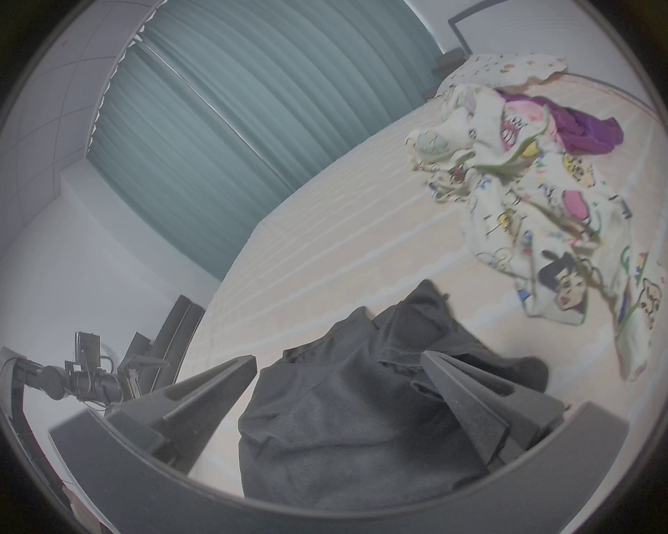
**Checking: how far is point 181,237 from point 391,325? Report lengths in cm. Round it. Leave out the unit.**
251

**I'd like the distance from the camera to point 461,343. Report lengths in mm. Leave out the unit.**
115

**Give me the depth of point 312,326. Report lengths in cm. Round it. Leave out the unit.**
25

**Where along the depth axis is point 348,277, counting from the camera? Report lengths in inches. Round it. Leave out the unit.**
11

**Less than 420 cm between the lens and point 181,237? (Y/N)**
Y

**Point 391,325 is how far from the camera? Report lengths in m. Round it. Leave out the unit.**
0.16

